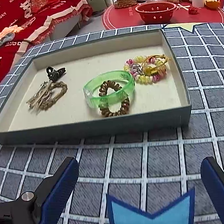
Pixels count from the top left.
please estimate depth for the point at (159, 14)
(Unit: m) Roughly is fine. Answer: The distance from the camera to the point at (159, 14) is 0.63 m.
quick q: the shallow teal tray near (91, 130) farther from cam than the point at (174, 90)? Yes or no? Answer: no
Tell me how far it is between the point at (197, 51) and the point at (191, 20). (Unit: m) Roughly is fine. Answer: A string stretched from the point at (197, 51) to the point at (191, 20) would measure 0.51 m.
